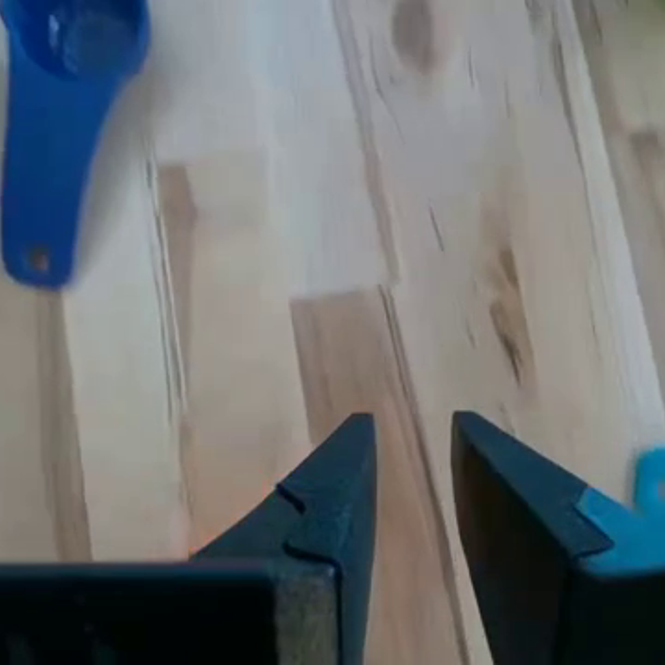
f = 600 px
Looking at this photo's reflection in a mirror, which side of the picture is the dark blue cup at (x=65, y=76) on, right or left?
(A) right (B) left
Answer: A
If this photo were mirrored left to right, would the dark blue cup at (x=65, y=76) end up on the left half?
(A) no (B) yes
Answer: A
